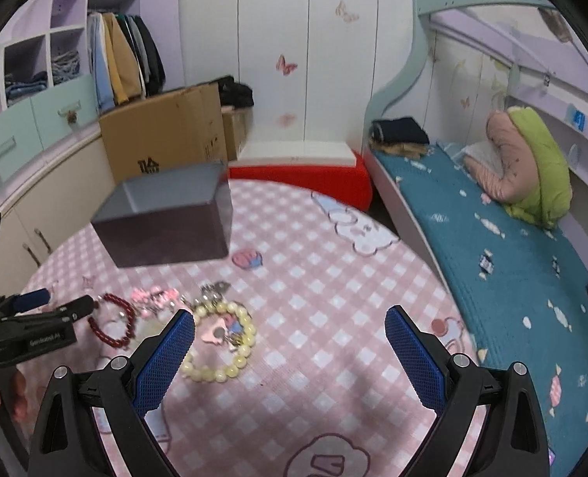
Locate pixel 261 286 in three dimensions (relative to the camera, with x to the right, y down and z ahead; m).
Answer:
(-0.029, 0.043, 0.213)

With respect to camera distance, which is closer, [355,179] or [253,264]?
[253,264]

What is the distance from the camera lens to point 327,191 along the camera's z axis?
130.7 cm

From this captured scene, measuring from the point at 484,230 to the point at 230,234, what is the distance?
95.6 cm

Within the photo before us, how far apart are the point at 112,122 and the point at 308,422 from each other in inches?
41.72

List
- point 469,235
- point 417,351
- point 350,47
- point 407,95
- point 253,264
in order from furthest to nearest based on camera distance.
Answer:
point 407,95
point 350,47
point 469,235
point 253,264
point 417,351

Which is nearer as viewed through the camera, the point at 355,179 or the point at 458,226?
the point at 458,226

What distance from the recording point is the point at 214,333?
17.5 centimetres

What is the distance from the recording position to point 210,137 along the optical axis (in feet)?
2.870

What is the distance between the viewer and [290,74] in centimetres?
118.9

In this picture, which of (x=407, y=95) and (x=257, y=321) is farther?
(x=407, y=95)

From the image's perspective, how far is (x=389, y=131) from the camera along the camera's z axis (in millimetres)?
1165

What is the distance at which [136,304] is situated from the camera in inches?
7.56

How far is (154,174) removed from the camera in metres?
0.256

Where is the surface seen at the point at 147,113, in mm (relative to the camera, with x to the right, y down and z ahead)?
(-509, -446, 652)

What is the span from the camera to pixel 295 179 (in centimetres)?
125.7

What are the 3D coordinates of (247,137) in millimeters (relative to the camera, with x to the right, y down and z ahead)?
(-300, -660, 1454)

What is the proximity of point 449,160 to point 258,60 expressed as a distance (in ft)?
4.302

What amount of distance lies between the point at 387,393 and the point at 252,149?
1.397 m

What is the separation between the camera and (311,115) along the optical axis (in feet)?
4.476

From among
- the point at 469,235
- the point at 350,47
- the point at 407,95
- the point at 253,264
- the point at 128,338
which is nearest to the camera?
the point at 128,338

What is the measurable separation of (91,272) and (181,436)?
8.92 inches

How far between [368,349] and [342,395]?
4.3 cm
